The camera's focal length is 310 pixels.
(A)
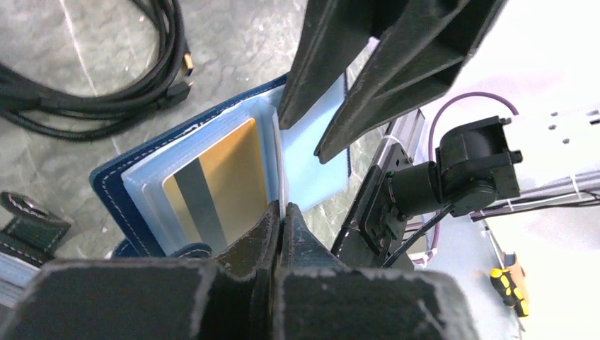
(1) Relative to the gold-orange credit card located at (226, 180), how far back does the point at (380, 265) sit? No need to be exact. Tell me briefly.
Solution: 0.20 metres behind.
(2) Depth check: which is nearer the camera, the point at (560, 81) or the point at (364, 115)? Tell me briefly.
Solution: The point at (364, 115), it seems.
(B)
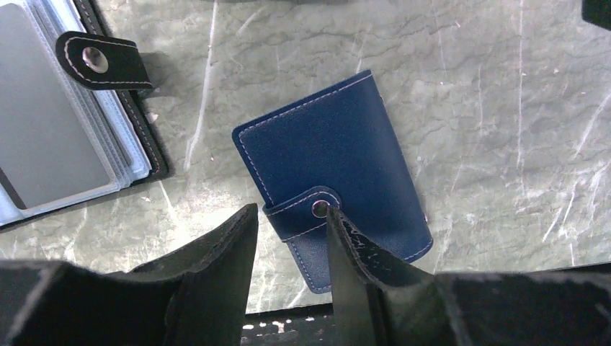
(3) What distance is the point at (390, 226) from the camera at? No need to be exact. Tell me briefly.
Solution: Close to 0.17 metres.
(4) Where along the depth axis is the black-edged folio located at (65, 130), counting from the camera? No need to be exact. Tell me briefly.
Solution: Approximately 0.15 metres.
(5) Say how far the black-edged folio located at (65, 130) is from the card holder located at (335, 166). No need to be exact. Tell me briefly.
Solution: Just about 0.13 metres.
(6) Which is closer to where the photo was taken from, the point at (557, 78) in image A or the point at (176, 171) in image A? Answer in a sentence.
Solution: That's the point at (176, 171) in image A.
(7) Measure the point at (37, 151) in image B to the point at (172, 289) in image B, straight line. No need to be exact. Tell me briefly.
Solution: ~0.15 metres
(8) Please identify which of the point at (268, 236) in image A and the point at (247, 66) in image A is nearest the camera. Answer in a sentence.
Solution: Pretty sure it's the point at (268, 236) in image A.
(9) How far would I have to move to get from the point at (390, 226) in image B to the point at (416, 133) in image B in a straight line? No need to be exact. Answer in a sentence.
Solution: The distance is about 0.05 metres.
